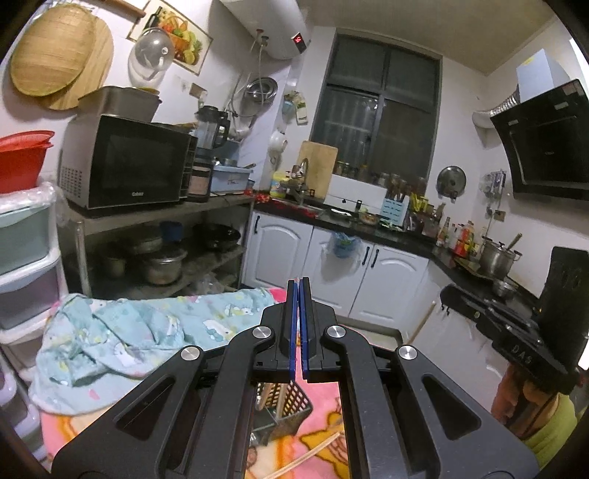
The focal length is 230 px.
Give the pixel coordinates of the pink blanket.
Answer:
(324, 435)

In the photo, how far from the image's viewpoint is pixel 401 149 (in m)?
1.81

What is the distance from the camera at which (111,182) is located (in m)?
0.47

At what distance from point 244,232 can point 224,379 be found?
5.014ft

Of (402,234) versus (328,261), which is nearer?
(328,261)

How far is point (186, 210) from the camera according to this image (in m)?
0.84

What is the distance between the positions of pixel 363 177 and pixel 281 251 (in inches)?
38.55

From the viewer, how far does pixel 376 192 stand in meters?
1.83

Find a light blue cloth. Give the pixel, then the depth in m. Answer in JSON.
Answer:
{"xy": [129, 332], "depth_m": 0.362}

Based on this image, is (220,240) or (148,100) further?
(220,240)

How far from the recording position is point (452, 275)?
96.9 cm

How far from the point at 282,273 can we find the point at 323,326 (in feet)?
4.96

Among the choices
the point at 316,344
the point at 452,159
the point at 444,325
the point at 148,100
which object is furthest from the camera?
the point at 452,159

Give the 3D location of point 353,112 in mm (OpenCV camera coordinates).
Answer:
(569, -1167, 1897)

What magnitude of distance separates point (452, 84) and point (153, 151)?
8.111 feet

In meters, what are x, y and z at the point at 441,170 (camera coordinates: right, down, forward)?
(1.276, -0.551, 1.611)

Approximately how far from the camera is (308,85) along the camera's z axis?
1775 mm

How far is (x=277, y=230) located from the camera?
1512mm

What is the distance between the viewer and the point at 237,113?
154.7 centimetres

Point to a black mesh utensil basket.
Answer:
(296,404)
